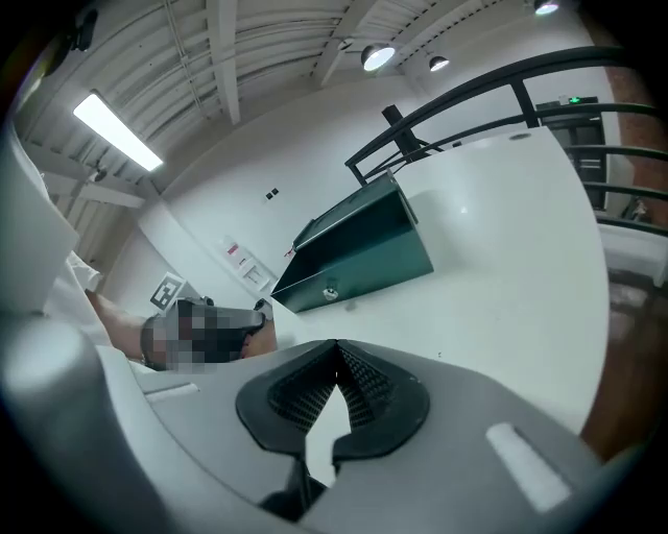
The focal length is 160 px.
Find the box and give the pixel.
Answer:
(361, 255)

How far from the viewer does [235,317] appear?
0.200m
